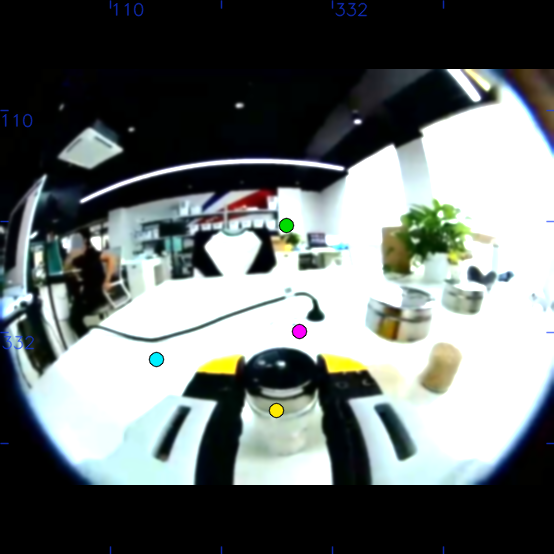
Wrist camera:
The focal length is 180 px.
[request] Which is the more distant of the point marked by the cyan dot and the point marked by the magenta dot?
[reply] the point marked by the magenta dot
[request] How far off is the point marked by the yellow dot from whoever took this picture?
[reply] 8.3cm
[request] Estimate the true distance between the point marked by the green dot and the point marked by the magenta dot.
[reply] 468.1cm
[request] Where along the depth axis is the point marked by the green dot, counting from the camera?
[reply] 477.2cm
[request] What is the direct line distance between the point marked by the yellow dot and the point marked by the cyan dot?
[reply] 23.0cm
